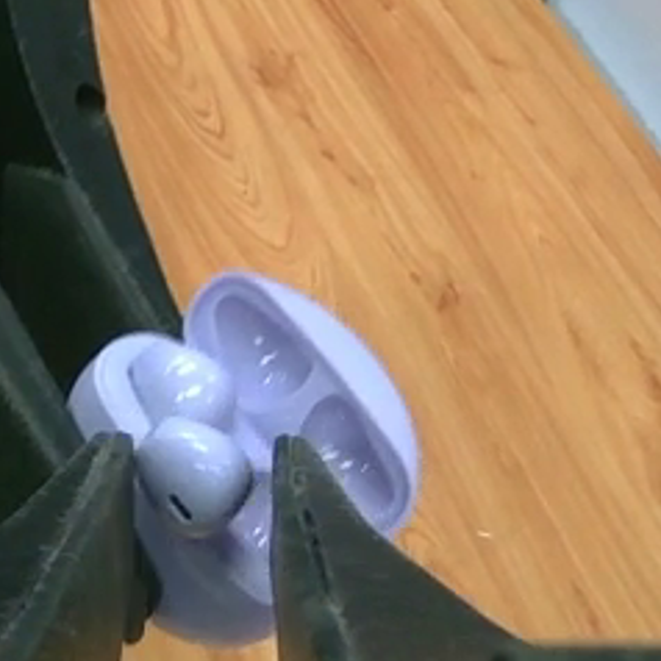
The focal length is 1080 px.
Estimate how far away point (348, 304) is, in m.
0.576
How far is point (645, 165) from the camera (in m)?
0.750
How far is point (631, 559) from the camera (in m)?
0.528
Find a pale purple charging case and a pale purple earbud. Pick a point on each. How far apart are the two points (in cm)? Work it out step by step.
Pale purple charging case: at (306, 376), depth ≈ 16.2 cm
Pale purple earbud: at (195, 479), depth ≈ 15.0 cm
Difference in the image plane ≈ 2.1 cm
Depth difference = 16.2 − 15.0 = 1.2 cm
Straight-line distance = √(difference in the image plane² + depth difference²) = √(2.1² + 1.2²) = 2.4 cm
